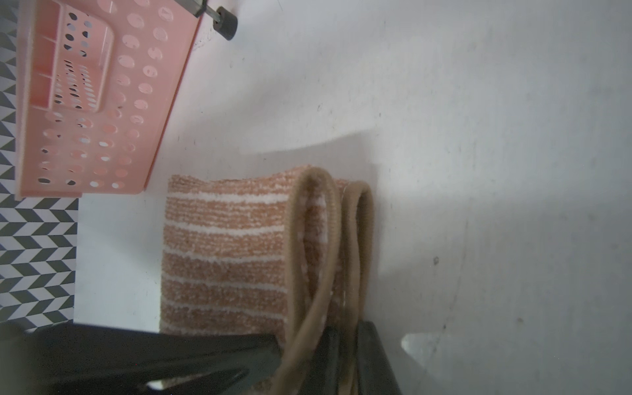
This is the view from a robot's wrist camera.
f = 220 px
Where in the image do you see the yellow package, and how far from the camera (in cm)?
yellow package not visible
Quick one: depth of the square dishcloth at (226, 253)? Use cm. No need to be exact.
10
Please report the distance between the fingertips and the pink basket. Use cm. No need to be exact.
25
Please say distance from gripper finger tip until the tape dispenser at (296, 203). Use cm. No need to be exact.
no tape dispenser visible
